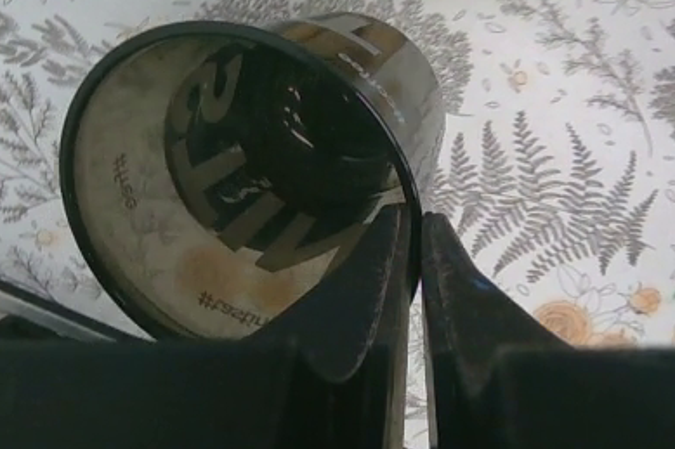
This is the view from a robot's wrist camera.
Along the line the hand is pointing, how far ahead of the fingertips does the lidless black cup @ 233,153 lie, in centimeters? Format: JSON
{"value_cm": 5.8}
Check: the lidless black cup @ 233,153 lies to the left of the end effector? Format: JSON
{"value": true}
